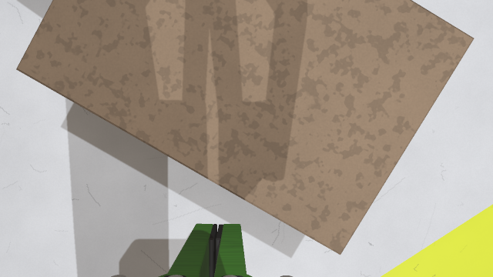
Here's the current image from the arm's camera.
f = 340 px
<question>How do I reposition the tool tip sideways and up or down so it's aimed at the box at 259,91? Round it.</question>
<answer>To center the box on the tool axis, the gripper moves 2 cm right and 7 cm up.</answer>
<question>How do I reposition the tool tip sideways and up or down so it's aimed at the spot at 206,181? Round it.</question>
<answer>To center the spot at 206,181 on the tool axis, the gripper moves 1 cm left and 2 cm up.</answer>
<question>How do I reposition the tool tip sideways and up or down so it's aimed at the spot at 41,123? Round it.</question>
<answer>To center the spot at 41,123 on the tool axis, the gripper moves 10 cm left and 5 cm up.</answer>
